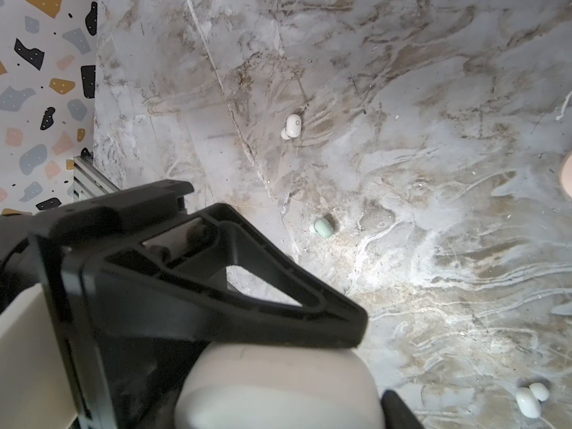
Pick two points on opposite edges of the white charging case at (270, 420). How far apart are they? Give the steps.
Actual span ≈ 5.6 cm
Opposite edges: (175, 416), (385, 426)
Span in the image = sqrt((385 - 175)^2 + (426 - 416)^2) = 210 px
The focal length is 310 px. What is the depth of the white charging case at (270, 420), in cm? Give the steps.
Depth = focal length * actual span / span in the image = 310 * 5.6 / 210 = 8.3 cm
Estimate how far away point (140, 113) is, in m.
0.488
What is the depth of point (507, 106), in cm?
23.0
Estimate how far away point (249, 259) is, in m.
0.121
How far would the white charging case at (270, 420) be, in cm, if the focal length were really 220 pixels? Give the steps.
Depth = focal length * actual span / span in the image = 220 * 5.6 / 210 = 5.9 cm
